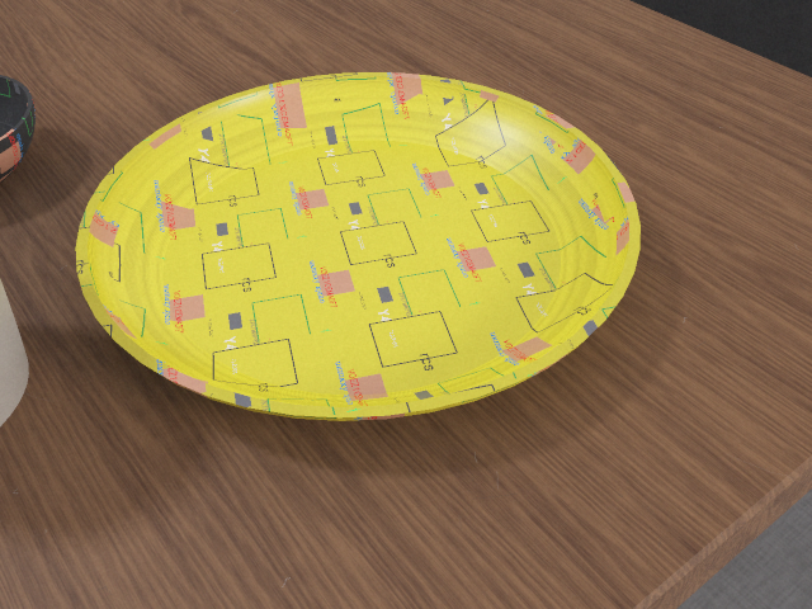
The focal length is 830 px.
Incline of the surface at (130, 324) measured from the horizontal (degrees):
47
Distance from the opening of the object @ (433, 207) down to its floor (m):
0.022
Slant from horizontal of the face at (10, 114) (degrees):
57
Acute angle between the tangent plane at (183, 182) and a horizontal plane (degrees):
36
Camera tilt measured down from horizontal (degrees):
43
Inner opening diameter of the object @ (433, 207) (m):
0.214
